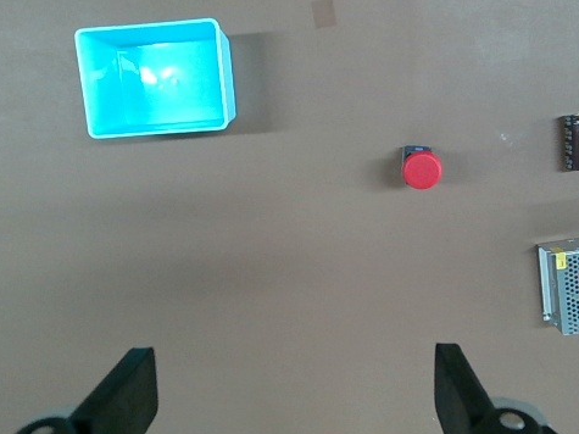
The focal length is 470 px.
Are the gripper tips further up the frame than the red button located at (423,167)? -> nope
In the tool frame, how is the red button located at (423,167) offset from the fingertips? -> right by 10.4cm / up by 4.6cm / forward by 31.0cm
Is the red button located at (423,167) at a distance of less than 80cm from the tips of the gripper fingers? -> yep
